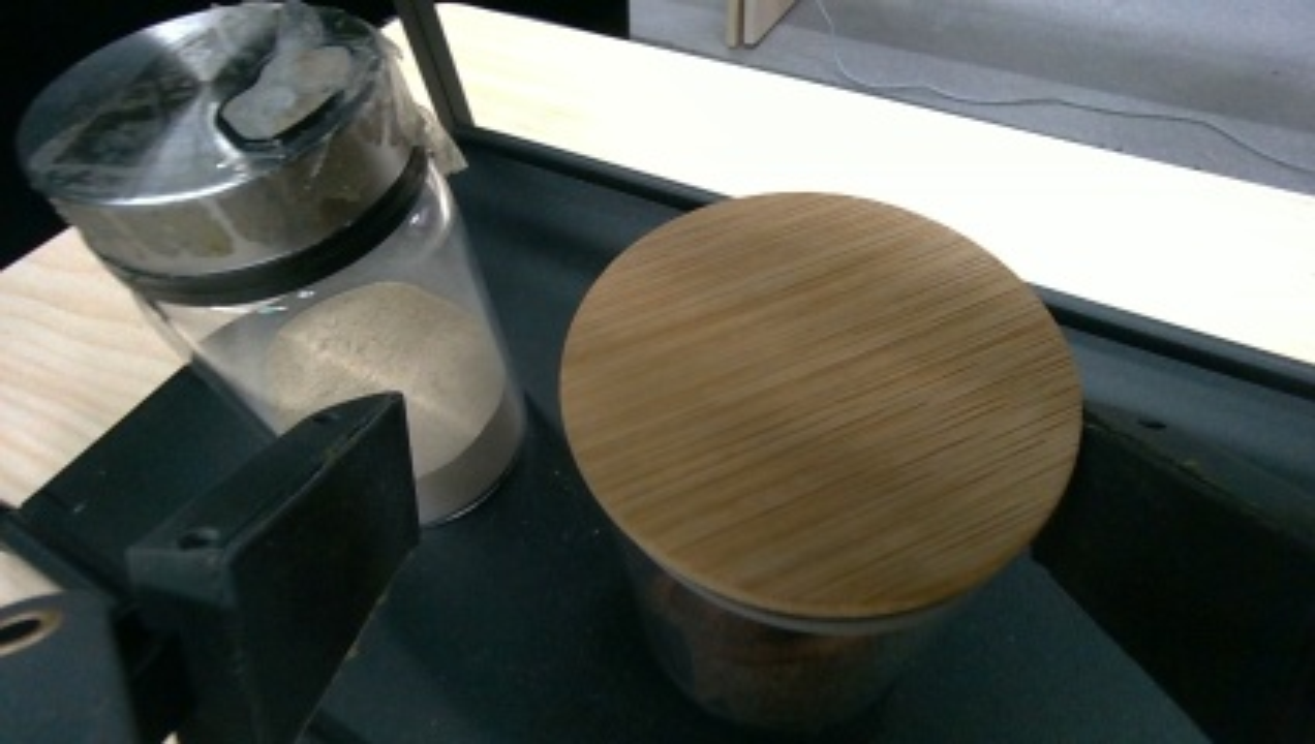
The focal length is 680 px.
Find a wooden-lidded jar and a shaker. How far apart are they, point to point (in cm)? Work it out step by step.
Wooden-lidded jar: pixel (823, 392), depth ~ 8.7 cm
Shaker: pixel (231, 144), depth ~ 9.4 cm
Offset in the image plane ~ 8.8 cm
Depth offset = 9.4 - 8.7 = 0.7 cm
Total distance = sqrt(offset in the image plane**2 + depth offset**2) = sqrt(8.8**2 + 0.7**2) = 8.8 cm
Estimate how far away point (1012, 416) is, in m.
0.08
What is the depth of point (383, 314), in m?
0.12
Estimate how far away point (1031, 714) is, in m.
0.14
